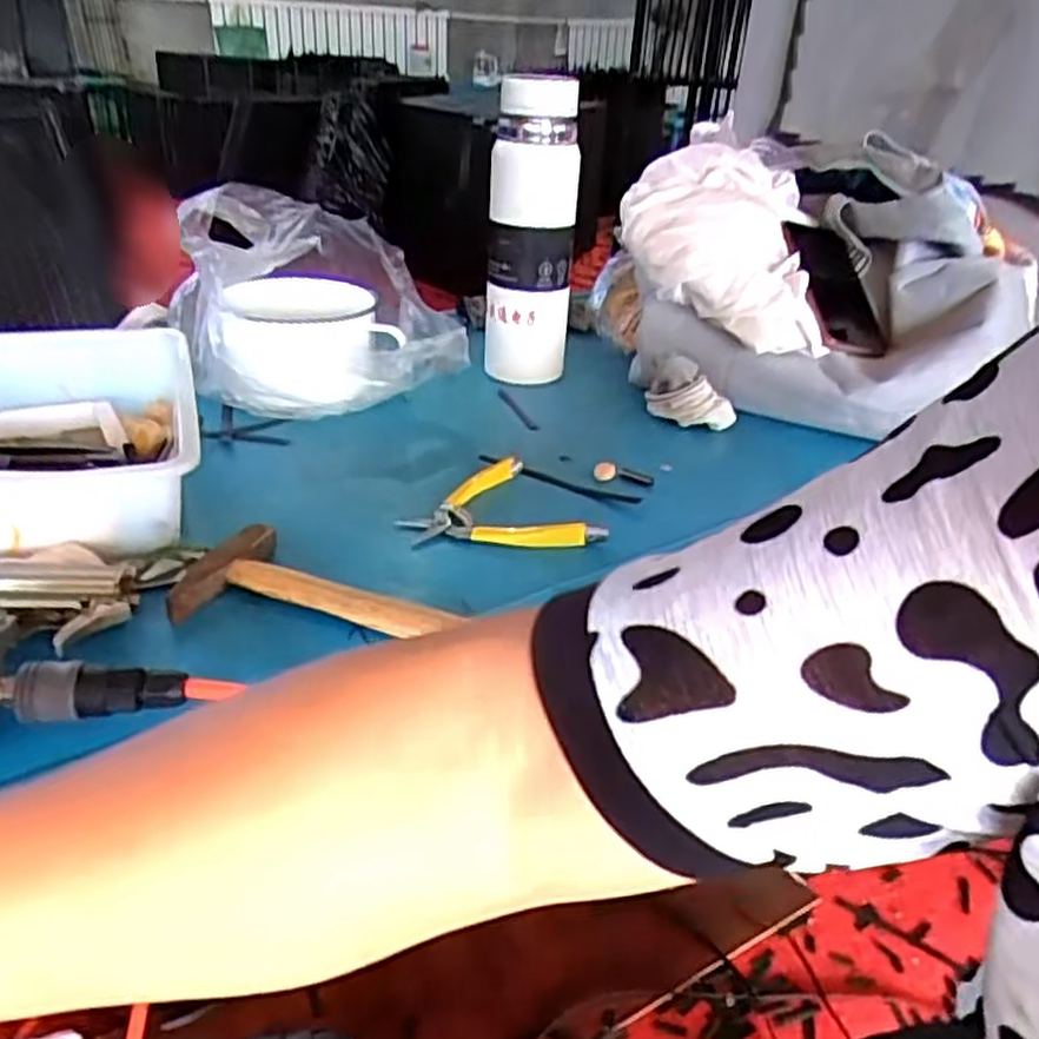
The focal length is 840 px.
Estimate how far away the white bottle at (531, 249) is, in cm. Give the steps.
Endpoints: (545, 73), (519, 386)
Real span ≈ 30.8 cm
Span in the image = √((545 − 519)² + (386 − 73)²) = 314 px
Distance from the camera = focal length × real span / span in the image = 840 × 30.8 / 314 = 82.4 cm
